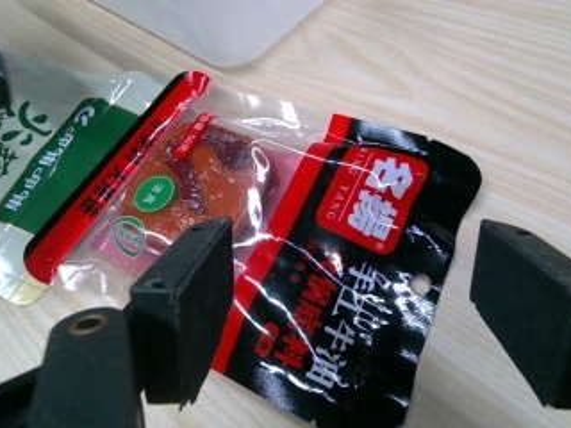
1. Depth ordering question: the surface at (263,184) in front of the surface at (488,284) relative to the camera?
No.
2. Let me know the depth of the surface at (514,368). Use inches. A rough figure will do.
5
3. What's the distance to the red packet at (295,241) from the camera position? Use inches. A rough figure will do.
6
